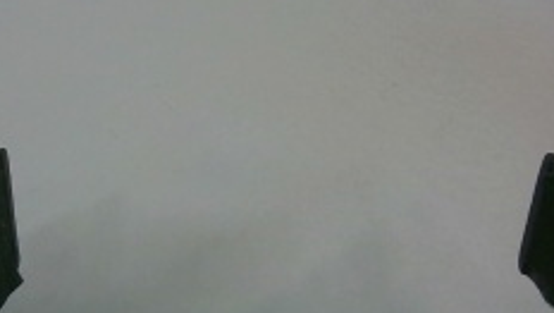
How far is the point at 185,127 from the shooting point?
187 millimetres

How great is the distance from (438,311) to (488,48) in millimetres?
155

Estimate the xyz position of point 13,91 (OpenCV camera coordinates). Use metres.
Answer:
(-0.096, -0.023, 0.179)

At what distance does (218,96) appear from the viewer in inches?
7.94

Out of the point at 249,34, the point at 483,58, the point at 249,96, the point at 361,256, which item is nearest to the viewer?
the point at 361,256

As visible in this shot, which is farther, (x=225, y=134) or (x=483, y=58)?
(x=483, y=58)

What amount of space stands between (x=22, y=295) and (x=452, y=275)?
0.429 ft

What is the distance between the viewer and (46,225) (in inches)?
5.86

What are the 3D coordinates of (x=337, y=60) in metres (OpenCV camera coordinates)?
(0.026, -0.042, 0.234)

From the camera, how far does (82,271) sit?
0.143 m

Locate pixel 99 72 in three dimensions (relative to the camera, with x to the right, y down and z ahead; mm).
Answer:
(-70, -33, 196)

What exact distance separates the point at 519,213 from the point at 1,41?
207mm

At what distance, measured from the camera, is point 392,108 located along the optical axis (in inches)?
8.71

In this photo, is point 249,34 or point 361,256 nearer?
point 361,256

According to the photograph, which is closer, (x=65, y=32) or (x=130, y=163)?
(x=130, y=163)

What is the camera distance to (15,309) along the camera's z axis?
13.1 cm

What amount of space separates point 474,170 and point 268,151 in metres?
0.081

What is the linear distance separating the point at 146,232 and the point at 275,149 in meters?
0.058

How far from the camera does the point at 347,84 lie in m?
0.225

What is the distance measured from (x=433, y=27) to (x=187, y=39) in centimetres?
12.8

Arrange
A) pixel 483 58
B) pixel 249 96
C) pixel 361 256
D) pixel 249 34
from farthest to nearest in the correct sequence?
pixel 483 58, pixel 249 34, pixel 249 96, pixel 361 256

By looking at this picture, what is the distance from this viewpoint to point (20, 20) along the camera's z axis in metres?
0.205

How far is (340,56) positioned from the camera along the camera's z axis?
237mm
